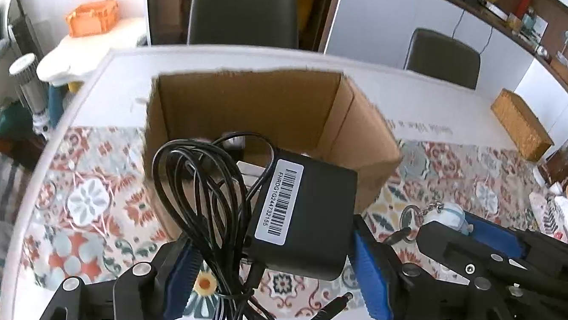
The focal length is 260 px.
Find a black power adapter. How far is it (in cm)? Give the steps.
Pixel: (299, 232)
Opposite edges: (256, 203), (352, 231)
Size in the image = √((352 − 256)² + (231 − 203)²) = 100 px
Physical size ≈ 4.3 cm
Distance = focal length × physical size ÷ size in the image = 260 × 4.3 ÷ 100 = 11.2 cm
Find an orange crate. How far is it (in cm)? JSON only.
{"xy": [93, 18], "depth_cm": 102.0}
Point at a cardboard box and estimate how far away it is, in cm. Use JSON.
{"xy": [313, 113], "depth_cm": 35.9}
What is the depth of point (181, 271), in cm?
8.3
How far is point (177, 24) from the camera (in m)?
1.131
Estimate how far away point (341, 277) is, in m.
0.296
